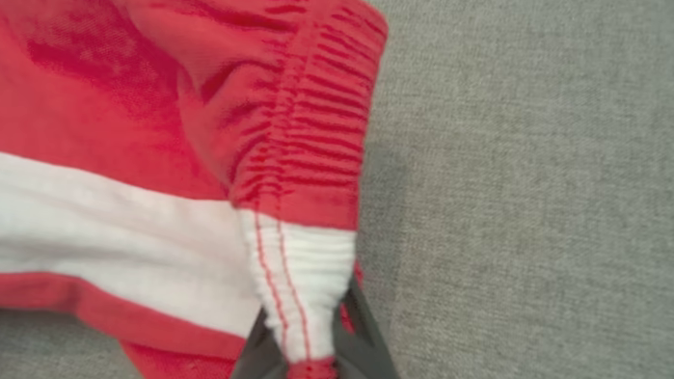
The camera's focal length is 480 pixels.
The estimated depth of pixel (48, 324) from the camera is 13.3 cm.
The gathered waistband near (305, 133) sits 8.7 cm from the camera.
The distance between the camera and pixel (664, 24) comes out to 16.5 cm.
A string stretched from the gathered waistband near (305, 133) to pixel (664, 24) would measure 14.2 cm.
Comparing pixel (275, 114) with pixel (649, 141), the nearer to the camera is pixel (275, 114).
Pixel (253, 155) is at a depth of 8.6 cm.
